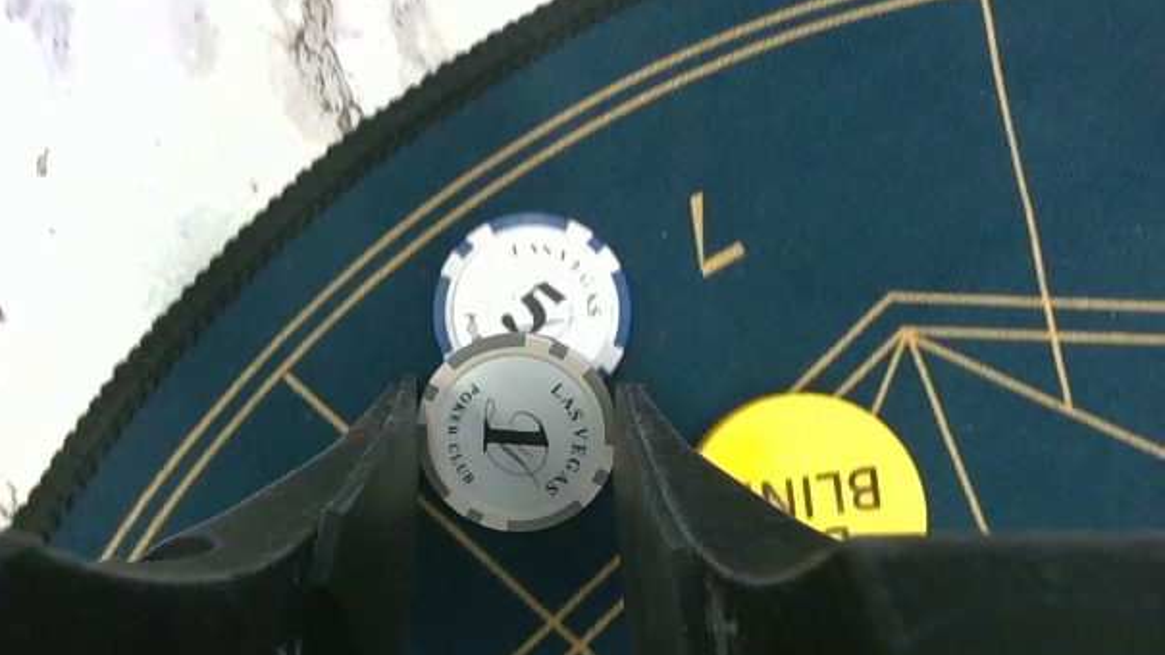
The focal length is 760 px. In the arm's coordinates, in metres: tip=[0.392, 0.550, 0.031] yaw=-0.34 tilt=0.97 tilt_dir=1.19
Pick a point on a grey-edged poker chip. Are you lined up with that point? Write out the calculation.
Grey-edged poker chip: at (517, 432)
Where the gripper would land if lowered vertically: (525, 404)
Gap right in the picture ≈ -0.001 m
Gap up in the picture ≈ -0.006 m
Picture right, in the arm's axes = (cos(yaw), sin(yaw)) = (cos(-0.34), sin(-0.34)) = (0.943, -0.333)
Picture up, in the arm's axes = (-sin(yaw), cos(yaw)) = (0.333, 0.943)
Move = gap right × picture right + gap up × picture up = -0.001 × (0.943, -0.333) + (-0.006) × (0.333, 0.943) = (-0.003, -0.005) m
New position = tip + move = (0.392, 0.550) + (-0.003, -0.005) = (0.389, 0.545) m
Distance to move = √((-0.003)² + (-0.005)²) = 0.006 m
Lined up (within 0.02 m)? 0.006 < 0.02, so yes
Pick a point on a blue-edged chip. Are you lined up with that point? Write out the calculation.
Blue-edged chip: at (534, 286)
Where the gripper would land if lowered vertically: (525, 404)
Gap right in the picture ≈ 0.002 m
Gap up in the picture ≈ 0.023 m
Picture right, in the arm's axes = (cos(yaw), sin(yaw)) = (cos(-0.34), sin(-0.34)) = (0.943, -0.333)
Picture up, in the arm's axes = (-sin(yaw), cos(yaw)) = (0.333, 0.943)
Move = gap right × picture right + gap up × picture up = 0.002 × (0.943, -0.333) + 0.023 × (0.333, 0.943) = (0.010, 0.021) m
New position = tip + move = (0.392, 0.550) + (0.010, 0.021) = (0.402, 0.571) m
Distance to move = √(0.010² + 0.021²) = 0.023 m
Lined up (within 0.02 m)? 0.023 ≥ 0.02, so no
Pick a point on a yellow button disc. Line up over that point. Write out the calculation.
Yellow button disc: at (819, 459)
Where the gripper would land if lowered vertically: (525, 404)
Gap right in the picture ≈ 0.059 m
Gap up in the picture ≈ -0.012 m
Picture right, in the arm's axes = (cos(yaw), sin(yaw)) = (cos(-0.34), sin(-0.34)) = (0.943, -0.333)
Picture up, in the arm's axes = (-sin(yaw), cos(yaw)) = (0.333, 0.943)
Move = gap right × picture right + gap up × picture up = 0.059 × (0.943, -0.333) + (-0.012) × (0.333, 0.943) = (0.052, -0.031) m
New position = tip + move = (0.392, 0.550) + (0.052, -0.031) = (0.444, 0.519) m
Distance to move = √(0.052² + (-0.031)²) = 0.061 m
Lined up before moving (within 0.02 m)? 0.061 ≥ 0.02, so no
